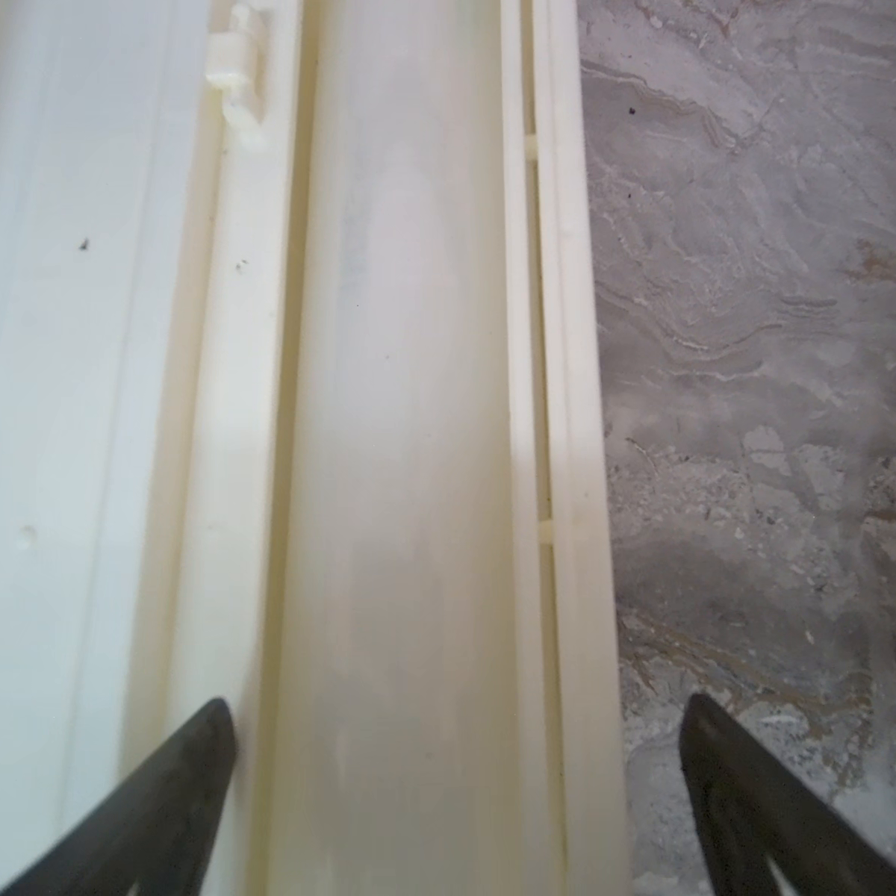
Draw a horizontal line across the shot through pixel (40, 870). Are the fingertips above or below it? In the shot, the fingertips are above pixel (40, 870).
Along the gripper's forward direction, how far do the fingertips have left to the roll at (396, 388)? Roughly 4.5 cm ahead of the tips.
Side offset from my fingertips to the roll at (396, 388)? Just about 1.6 cm left.
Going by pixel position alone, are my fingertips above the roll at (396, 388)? No.
